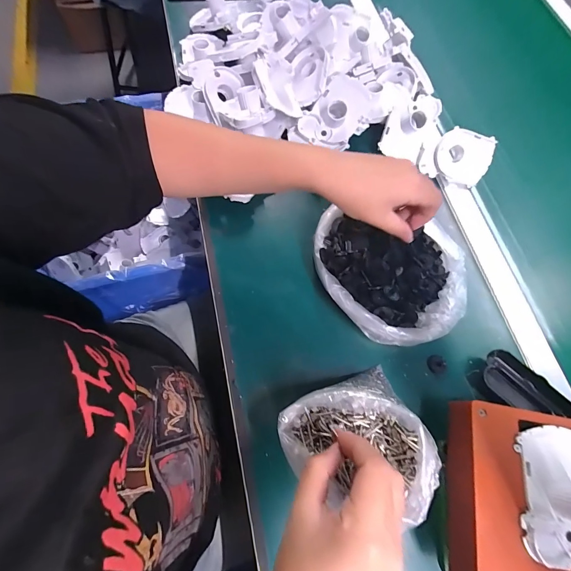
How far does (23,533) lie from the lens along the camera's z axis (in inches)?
5.93

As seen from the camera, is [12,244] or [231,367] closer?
[12,244]

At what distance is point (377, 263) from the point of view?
14.38 inches

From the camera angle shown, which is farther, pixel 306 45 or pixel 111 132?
pixel 306 45

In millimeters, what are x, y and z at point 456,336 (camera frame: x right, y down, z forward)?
(207, 62, 385)

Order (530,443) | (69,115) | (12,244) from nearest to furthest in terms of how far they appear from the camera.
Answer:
1. (12,244)
2. (69,115)
3. (530,443)

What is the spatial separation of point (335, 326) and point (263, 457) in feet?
0.538

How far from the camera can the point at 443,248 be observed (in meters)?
0.382

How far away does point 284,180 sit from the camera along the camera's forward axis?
291 mm

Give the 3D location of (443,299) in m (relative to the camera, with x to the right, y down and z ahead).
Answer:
(0.184, 0.016, 0.369)

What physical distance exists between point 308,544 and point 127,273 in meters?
0.484

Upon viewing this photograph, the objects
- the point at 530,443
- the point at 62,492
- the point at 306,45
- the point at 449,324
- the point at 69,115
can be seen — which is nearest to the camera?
the point at 62,492

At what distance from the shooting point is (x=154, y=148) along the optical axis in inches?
10.69

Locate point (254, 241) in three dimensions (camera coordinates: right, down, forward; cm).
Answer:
(-4.0, -5.8, 41.9)

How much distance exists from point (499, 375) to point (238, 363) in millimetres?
295

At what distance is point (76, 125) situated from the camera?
24.5 centimetres

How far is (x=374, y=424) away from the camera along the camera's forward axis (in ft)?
0.878

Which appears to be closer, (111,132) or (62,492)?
(62,492)

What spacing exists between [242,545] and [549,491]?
414 millimetres

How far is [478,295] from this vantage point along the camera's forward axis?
0.406 metres

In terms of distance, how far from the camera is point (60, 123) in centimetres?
23.9

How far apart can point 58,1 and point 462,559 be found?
77.95 inches

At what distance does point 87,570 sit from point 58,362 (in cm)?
10.8
